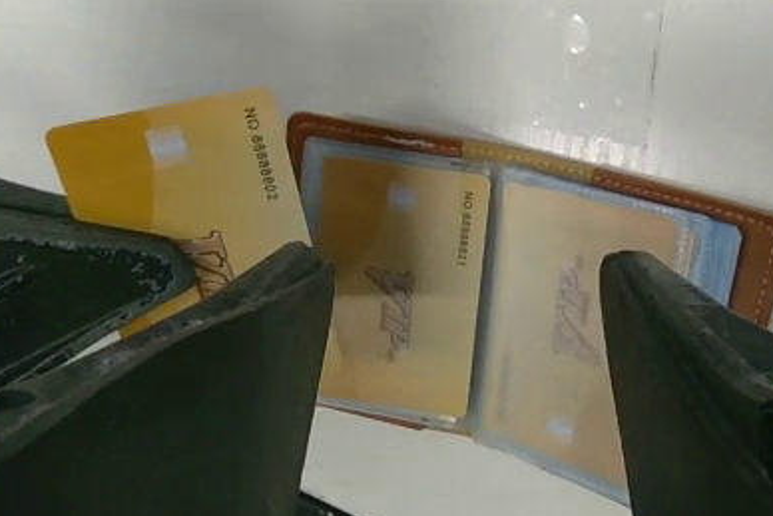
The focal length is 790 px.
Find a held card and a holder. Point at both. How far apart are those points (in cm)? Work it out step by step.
Held card: pixel (174, 176), depth: about 19.3 cm
Holder: pixel (752, 248), depth: about 21.4 cm
Gap across the image: about 15.1 cm
Depth gap = 21.4 - 19.3 = 2.1 cm
Total distance = sqrt(gap across the image^2 + depth gap^2) = sqrt(15.1^2 + 2.1^2) = 15.2 cm
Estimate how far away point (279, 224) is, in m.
0.202
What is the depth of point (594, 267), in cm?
23.3
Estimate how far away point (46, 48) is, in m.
0.345
